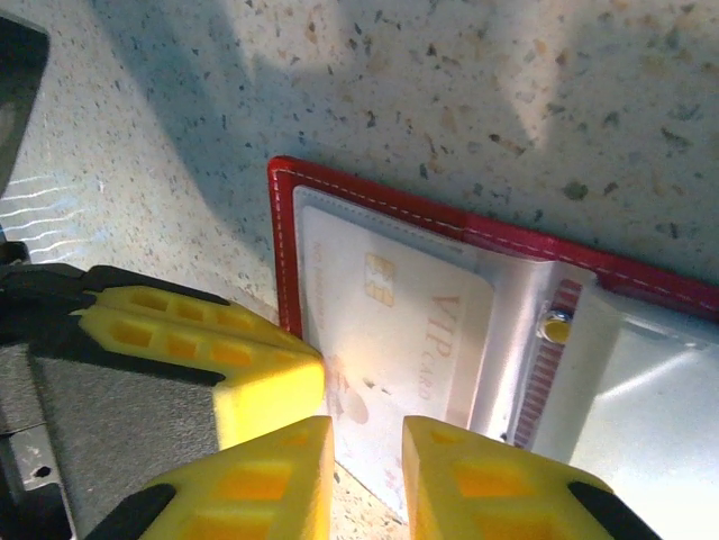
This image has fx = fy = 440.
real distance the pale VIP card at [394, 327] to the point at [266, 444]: 42 millimetres.
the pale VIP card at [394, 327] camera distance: 106 millimetres.
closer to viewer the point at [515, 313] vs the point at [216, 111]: The point at [515, 313].
